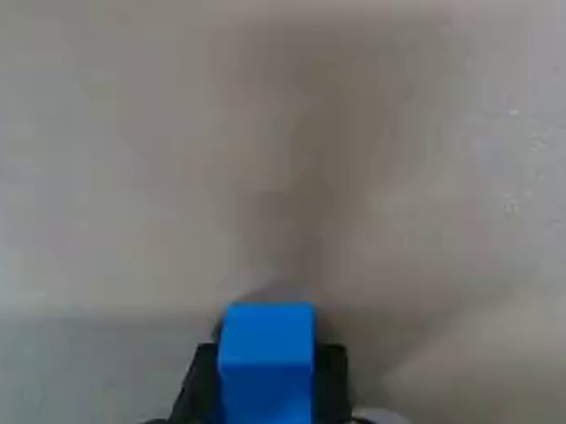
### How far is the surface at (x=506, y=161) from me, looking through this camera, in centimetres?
13.6 cm

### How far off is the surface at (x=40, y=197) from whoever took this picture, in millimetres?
145 mm

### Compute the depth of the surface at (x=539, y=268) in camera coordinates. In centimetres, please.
14.6 cm

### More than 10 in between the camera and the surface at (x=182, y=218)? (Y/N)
N

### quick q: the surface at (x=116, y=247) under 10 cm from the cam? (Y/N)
N

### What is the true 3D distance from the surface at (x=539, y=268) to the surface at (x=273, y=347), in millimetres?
60 mm

